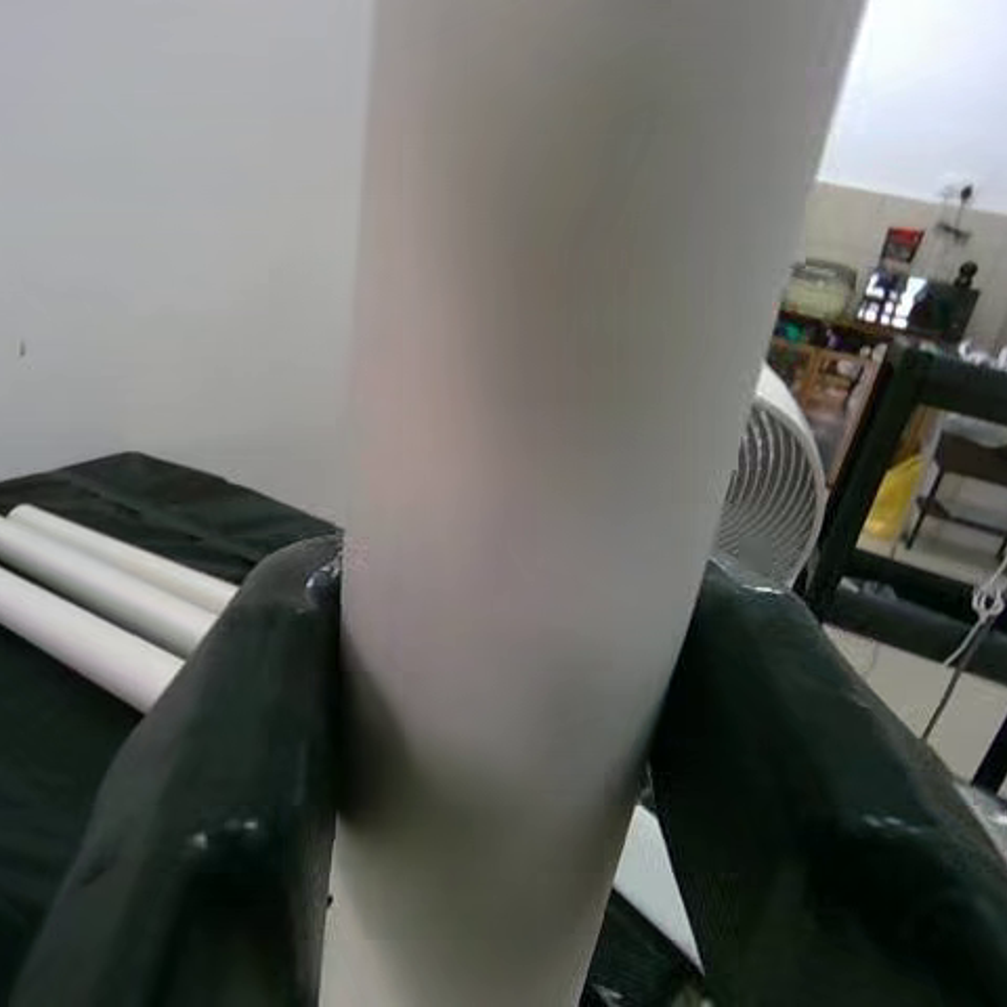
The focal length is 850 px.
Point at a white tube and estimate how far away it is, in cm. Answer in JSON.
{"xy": [105, 655], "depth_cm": 50.0}
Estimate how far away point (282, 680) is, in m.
0.064
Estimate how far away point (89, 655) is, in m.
0.502
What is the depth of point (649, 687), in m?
0.071
